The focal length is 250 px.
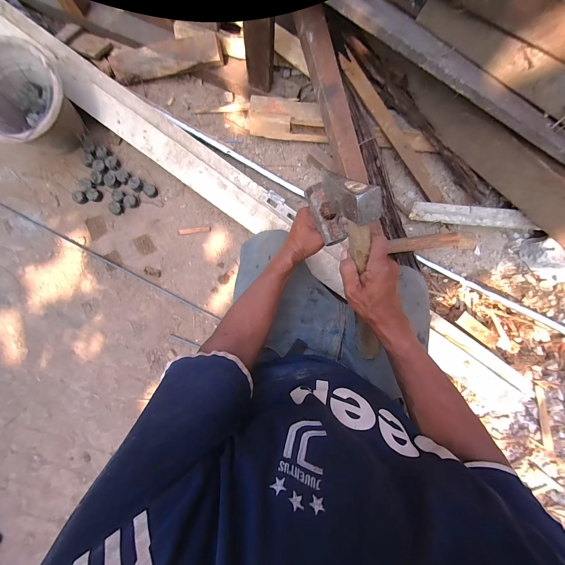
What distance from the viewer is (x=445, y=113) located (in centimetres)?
67.2

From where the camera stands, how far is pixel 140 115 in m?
0.693

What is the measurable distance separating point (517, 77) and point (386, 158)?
0.313 metres

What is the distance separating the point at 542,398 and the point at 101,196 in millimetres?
1460

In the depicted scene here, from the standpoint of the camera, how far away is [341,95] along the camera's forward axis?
0.631 m

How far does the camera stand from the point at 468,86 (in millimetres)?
533

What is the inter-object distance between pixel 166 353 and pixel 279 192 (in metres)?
0.591

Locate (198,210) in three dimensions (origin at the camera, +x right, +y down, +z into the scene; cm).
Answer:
(-25.5, -21.9, 77.0)

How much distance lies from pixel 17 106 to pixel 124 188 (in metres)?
0.312

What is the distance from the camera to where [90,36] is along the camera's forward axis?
0.733 m

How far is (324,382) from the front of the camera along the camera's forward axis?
13.58 inches

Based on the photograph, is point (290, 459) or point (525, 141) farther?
point (525, 141)

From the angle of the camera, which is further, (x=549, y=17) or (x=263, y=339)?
(x=549, y=17)

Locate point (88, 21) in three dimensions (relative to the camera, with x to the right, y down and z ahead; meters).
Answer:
(-0.555, -0.747, 0.725)

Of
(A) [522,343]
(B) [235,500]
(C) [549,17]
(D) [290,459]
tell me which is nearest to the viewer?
(B) [235,500]

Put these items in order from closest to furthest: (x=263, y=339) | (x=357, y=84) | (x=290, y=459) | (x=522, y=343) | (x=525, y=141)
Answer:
(x=290, y=459) → (x=263, y=339) → (x=525, y=141) → (x=357, y=84) → (x=522, y=343)

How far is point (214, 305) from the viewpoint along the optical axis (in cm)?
76.2

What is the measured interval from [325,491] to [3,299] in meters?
1.004

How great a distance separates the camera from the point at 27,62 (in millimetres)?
634

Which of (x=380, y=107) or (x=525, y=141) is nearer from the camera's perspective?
(x=525, y=141)

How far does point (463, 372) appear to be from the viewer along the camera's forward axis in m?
0.706

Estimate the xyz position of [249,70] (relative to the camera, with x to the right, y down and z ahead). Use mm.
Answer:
(-88, -564, 675)

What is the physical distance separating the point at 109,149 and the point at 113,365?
636 mm
